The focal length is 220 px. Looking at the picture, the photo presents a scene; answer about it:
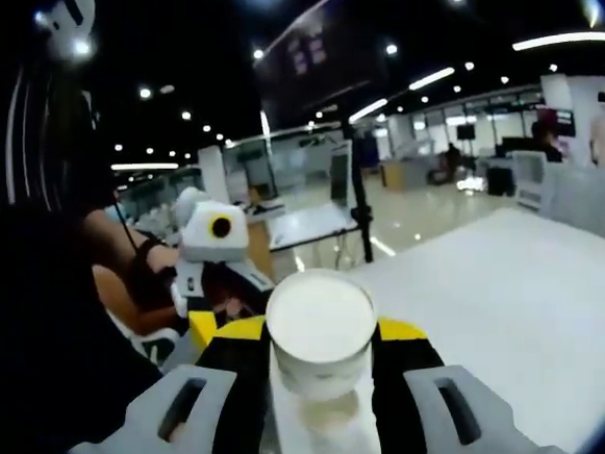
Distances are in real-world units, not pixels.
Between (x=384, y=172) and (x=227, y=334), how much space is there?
5.828 metres

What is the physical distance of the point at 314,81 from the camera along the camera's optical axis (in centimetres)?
56.9

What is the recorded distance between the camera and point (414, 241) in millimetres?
2570

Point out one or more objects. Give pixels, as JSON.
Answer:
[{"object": "screen", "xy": [339, 177]}, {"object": "tabletop", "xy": [526, 301]}]

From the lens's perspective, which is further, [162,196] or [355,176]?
[162,196]

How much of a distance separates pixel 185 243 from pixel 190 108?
15.974 feet

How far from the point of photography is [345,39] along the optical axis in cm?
41.6

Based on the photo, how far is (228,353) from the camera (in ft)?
0.231

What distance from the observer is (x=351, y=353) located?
0.081 metres

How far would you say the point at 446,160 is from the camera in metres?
4.669

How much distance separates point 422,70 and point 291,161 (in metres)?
4.568

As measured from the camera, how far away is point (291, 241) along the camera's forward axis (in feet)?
2.165

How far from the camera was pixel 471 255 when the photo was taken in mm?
549

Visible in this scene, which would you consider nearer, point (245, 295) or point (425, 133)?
point (245, 295)

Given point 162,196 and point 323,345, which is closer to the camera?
point 323,345

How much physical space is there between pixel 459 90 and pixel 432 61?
6.073 feet

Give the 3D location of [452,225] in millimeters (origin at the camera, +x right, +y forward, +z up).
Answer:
(2151, 2667, 13)

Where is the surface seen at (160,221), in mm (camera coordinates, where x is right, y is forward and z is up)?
(-4377, 5824, 152)
